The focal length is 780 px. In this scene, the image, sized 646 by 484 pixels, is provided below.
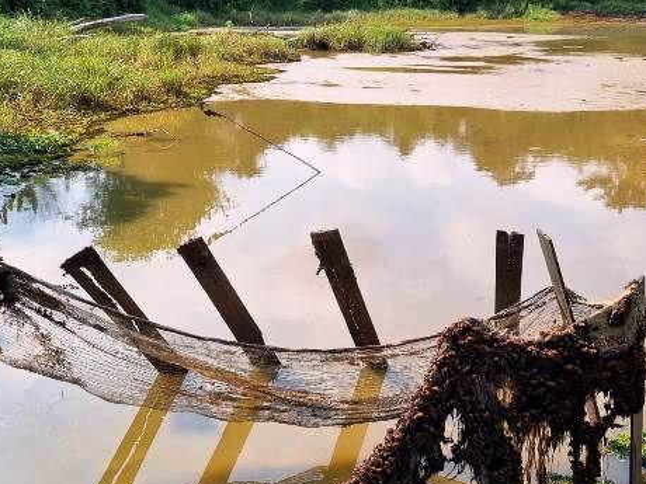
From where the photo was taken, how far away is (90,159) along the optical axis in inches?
416

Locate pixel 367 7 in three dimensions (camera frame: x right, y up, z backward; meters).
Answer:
(2.24, 11.73, -39.11)

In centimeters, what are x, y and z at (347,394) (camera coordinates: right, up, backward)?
(12, -75, -382)

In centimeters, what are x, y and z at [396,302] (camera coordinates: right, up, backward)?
(59, -48, -617)

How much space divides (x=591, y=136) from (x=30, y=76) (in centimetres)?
877

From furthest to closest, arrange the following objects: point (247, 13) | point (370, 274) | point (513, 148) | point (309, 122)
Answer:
point (247, 13) → point (309, 122) → point (513, 148) → point (370, 274)

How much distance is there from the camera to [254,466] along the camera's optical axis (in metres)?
4.38

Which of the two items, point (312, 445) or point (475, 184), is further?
point (475, 184)

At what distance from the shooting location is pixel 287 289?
651 centimetres

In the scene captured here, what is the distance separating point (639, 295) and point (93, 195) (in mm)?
7193

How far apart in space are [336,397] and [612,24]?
114ft

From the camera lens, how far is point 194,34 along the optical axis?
21.5 m

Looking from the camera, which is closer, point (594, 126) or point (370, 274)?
point (370, 274)

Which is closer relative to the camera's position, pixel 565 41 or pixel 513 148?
pixel 513 148

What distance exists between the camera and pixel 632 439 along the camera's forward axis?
3.35 m

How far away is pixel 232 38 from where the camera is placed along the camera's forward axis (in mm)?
20947

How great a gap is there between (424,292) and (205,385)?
281cm

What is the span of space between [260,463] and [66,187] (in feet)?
19.7

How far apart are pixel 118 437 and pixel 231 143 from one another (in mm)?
7598

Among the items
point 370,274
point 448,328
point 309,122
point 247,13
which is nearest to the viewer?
point 448,328

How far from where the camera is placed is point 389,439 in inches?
107

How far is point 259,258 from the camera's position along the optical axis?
7246mm

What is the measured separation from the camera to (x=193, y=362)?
3.83 m
